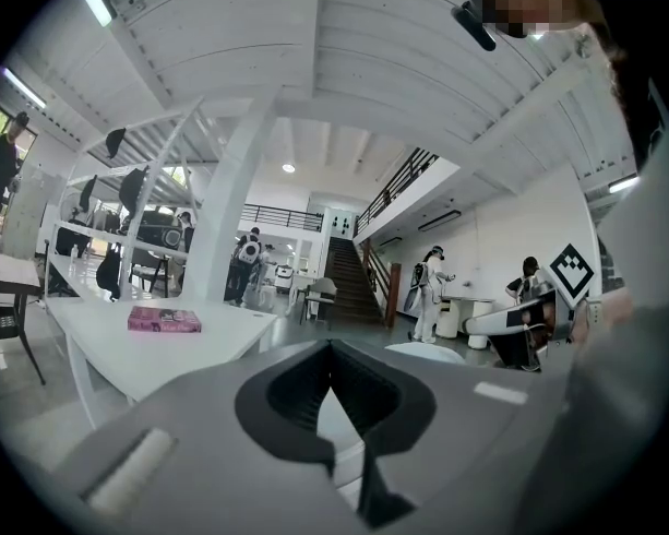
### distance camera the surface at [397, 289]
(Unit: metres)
Roughly 3.25 m from the viewpoint.

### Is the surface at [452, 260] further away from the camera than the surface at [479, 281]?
Yes

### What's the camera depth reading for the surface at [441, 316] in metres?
I'd estimate 2.79 m.

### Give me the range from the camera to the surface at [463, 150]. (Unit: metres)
Close to 1.46 m.

